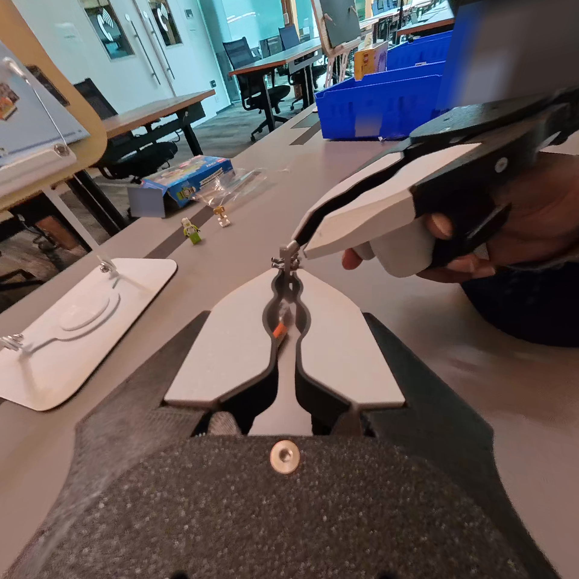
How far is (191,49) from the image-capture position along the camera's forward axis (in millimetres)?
4627

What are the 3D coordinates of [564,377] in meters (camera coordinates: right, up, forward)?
(0.195, -0.062, 0.172)

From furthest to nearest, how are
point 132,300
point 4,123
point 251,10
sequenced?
point 251,10, point 132,300, point 4,123

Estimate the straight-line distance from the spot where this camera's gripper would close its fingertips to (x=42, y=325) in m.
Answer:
0.389

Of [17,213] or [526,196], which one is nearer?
[526,196]

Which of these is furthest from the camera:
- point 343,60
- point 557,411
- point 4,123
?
point 343,60

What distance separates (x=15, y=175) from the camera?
0.227 meters

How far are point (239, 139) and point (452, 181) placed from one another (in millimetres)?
4250

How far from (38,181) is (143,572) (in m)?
0.353

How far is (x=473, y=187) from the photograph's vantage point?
0.111 metres

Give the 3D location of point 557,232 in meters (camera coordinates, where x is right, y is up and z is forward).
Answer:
(0.156, 0.033, 0.141)

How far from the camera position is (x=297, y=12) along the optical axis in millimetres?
4528

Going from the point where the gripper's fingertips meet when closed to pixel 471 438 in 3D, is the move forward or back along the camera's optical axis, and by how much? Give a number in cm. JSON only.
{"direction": "back", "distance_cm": 8.7}

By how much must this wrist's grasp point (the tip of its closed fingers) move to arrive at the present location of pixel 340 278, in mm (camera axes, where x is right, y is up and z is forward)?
(61, 3, 141)

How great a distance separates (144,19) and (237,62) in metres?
2.461

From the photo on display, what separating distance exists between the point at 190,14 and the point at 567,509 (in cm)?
701.6

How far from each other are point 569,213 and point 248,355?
0.186 meters

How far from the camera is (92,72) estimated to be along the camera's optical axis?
3.520 m

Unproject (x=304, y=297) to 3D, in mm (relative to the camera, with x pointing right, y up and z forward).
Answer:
(6, -3, 103)

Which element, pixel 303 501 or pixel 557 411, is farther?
pixel 557 411

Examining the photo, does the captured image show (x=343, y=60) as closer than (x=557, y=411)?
No

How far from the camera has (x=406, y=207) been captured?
4.40 inches

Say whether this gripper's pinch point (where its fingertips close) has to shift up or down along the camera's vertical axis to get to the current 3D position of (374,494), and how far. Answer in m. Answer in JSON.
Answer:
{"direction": "down", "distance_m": 0.047}

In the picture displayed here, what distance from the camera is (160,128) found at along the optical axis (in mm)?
1639

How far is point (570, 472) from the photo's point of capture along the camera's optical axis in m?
0.140

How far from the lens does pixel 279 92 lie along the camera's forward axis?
302.5 centimetres

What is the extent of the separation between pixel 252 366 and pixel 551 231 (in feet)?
0.610
